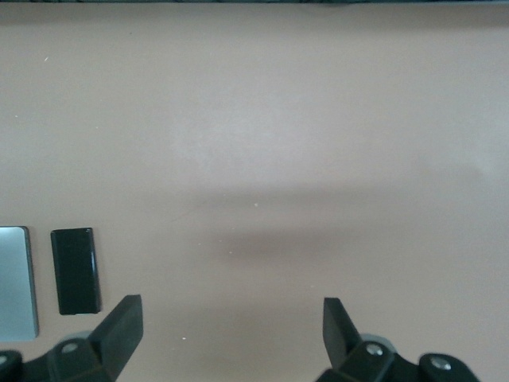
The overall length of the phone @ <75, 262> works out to 15.6 centimeters.
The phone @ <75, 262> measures 7.6 centimeters across.
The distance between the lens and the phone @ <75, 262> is 54.8 centimeters.
